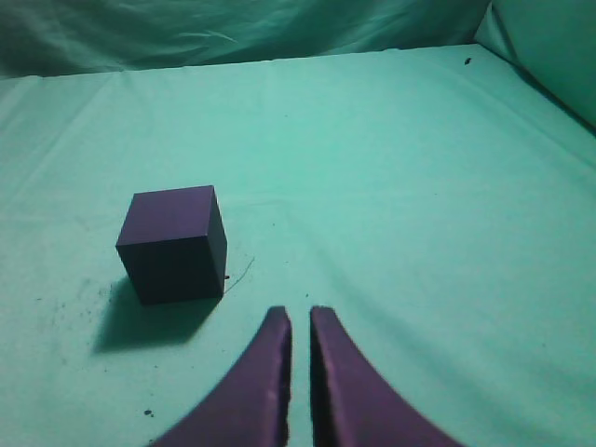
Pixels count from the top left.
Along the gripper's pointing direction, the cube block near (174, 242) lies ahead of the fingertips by 13 centimeters.
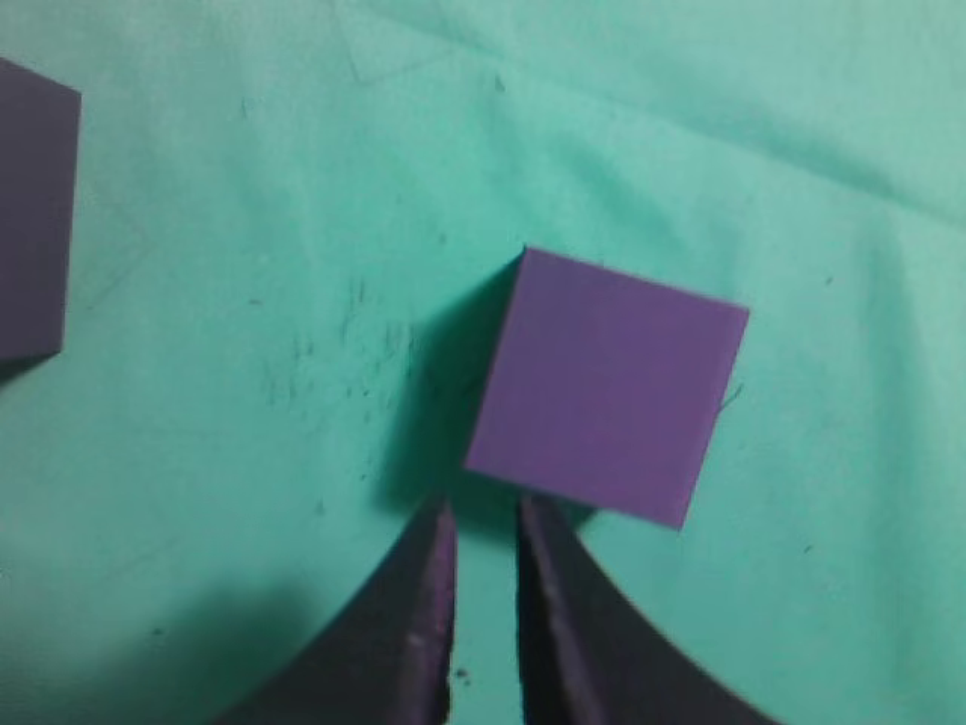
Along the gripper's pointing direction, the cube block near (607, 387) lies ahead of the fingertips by 5 centimeters.
